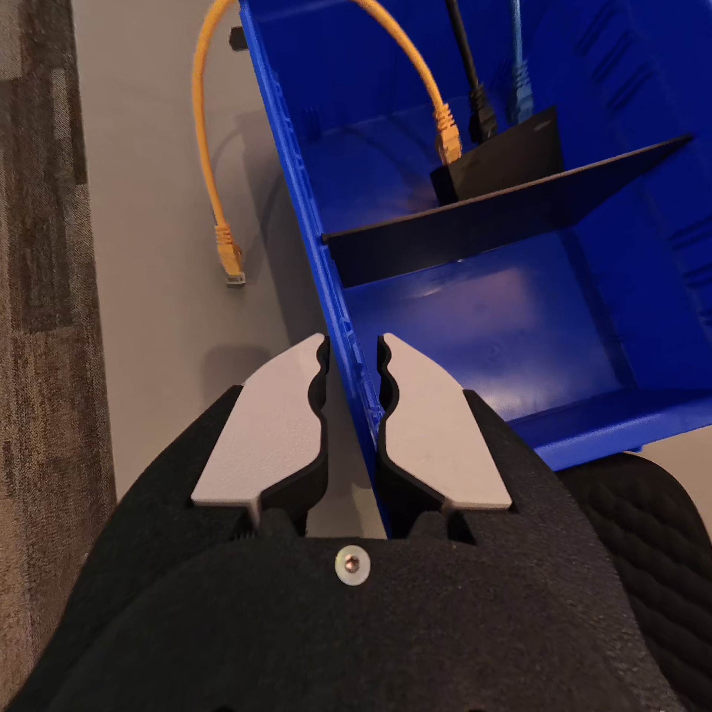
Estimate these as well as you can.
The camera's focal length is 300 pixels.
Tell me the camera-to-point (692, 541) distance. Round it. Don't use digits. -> seven inches
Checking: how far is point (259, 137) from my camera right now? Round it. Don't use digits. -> ten inches
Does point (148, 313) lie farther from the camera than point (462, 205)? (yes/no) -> yes
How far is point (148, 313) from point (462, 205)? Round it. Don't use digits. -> nine inches
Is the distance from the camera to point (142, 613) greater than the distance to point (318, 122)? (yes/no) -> no
